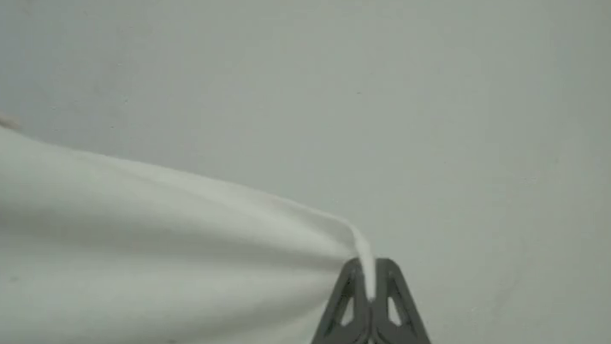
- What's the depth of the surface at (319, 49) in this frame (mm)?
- Looks like 384 millimeters.
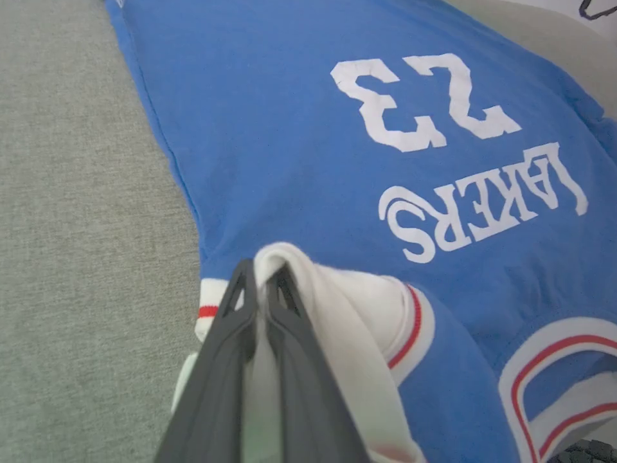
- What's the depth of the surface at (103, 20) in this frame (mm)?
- Looks like 208 millimeters.
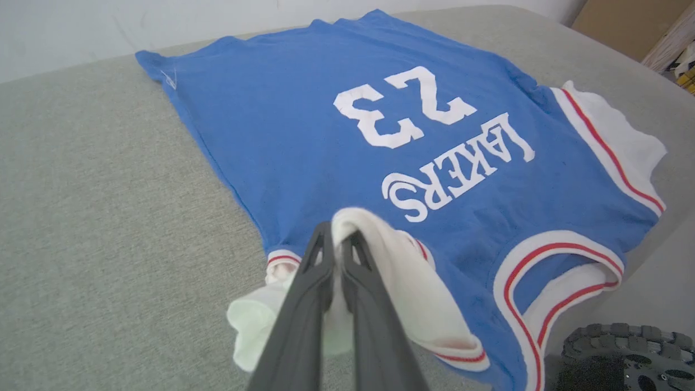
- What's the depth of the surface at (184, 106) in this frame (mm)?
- Looks like 249 millimeters.
